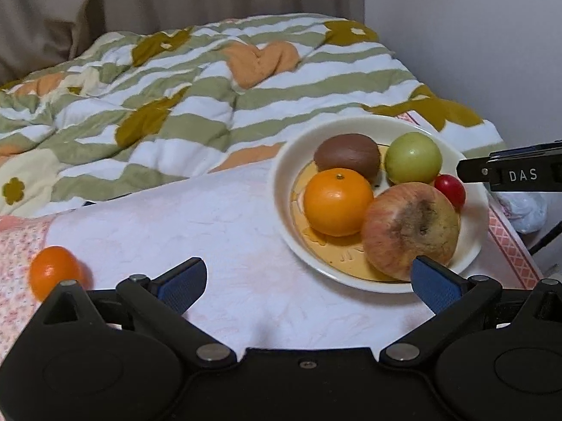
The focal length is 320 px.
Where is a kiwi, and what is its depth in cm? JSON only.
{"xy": [346, 154], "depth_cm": 28.4}
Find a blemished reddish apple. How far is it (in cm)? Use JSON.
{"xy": [410, 232], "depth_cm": 19.8}
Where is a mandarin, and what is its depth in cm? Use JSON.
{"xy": [53, 270], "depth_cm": 19.9}
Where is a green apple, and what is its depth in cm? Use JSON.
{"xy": [413, 159], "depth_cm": 27.6}
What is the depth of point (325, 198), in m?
0.242
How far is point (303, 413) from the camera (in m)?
0.045
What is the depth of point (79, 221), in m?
0.277
